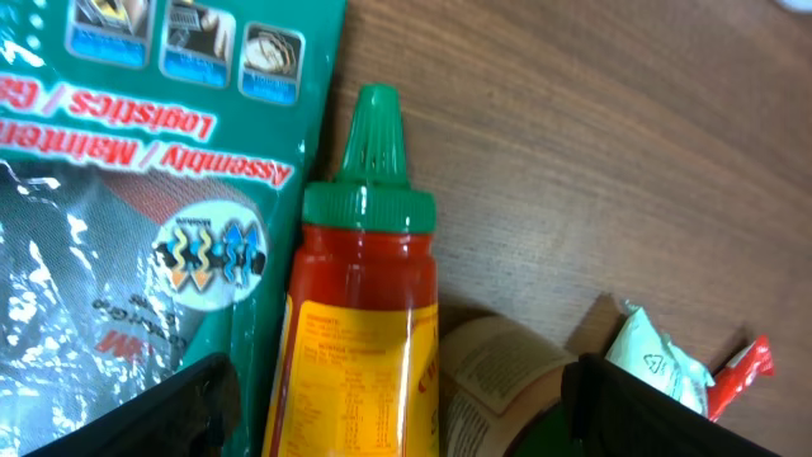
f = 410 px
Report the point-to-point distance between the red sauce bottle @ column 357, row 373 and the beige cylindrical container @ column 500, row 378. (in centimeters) approximately 5.1 cm
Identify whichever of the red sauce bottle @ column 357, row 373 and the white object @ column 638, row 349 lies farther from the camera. the white object
